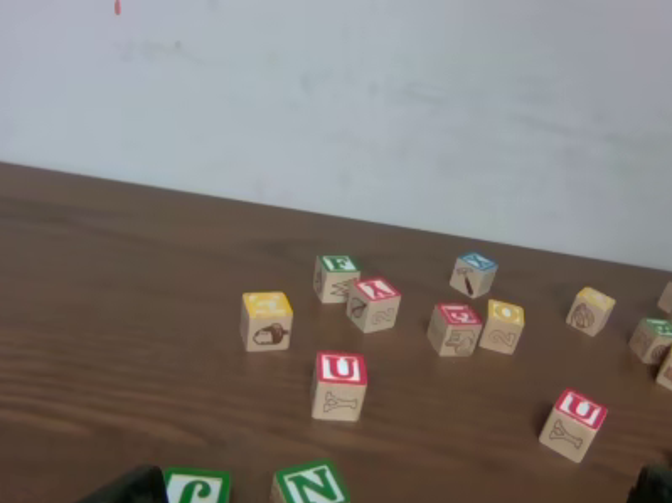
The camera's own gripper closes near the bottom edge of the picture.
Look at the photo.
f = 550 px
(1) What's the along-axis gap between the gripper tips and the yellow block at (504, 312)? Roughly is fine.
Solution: 326 mm.
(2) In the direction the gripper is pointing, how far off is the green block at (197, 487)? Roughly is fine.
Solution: 114 mm.
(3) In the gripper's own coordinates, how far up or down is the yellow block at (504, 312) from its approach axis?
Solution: 129 mm down.
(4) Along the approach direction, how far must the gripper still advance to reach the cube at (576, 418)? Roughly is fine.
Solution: 209 mm.
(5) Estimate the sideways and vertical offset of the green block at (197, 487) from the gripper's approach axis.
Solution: 88 mm to the left, 111 mm down.
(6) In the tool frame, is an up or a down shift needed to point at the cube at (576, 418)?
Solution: Down.
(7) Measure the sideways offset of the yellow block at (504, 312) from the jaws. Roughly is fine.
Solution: 89 mm to the right.
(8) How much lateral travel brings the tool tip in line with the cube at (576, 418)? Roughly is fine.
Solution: 116 mm to the right.
